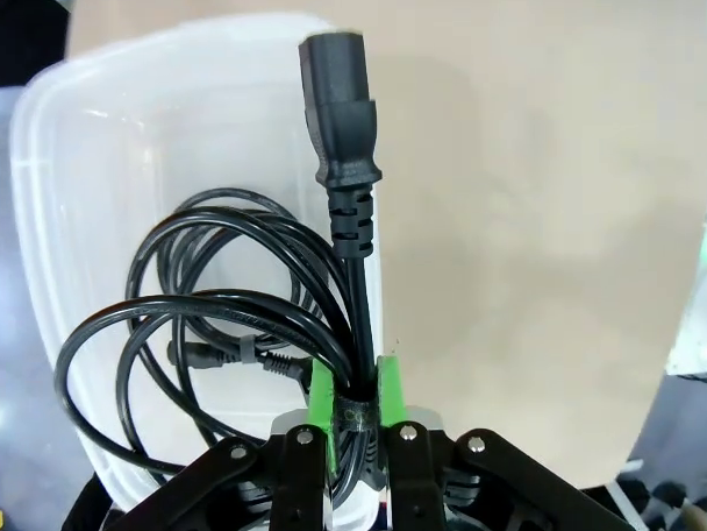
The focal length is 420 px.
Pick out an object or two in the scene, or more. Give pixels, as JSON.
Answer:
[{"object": "coiled black power cable", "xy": [238, 327]}, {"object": "clear plastic bin", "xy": [57, 164]}]

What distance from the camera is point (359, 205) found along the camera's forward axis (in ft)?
0.367

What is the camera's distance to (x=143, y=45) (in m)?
0.176

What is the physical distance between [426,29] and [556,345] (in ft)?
0.938

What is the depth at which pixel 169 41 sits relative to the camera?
0.175 meters

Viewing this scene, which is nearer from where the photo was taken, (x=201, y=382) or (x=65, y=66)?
(x=65, y=66)

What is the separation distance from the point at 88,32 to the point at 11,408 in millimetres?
2094

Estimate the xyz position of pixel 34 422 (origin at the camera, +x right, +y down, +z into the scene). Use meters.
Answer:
(-1.531, 0.734, 1.501)

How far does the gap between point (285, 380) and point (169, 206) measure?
0.564ft

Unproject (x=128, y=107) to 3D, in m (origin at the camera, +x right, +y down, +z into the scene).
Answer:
(-0.160, -0.113, 0.256)

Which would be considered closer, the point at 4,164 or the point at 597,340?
the point at 597,340

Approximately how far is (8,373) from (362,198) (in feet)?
6.973

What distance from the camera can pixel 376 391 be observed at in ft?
0.449

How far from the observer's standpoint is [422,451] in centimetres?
9.7

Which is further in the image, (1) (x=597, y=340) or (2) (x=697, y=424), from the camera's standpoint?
(2) (x=697, y=424)

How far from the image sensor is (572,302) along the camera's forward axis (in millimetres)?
334

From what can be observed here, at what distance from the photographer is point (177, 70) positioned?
212mm

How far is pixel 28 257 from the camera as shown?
205mm
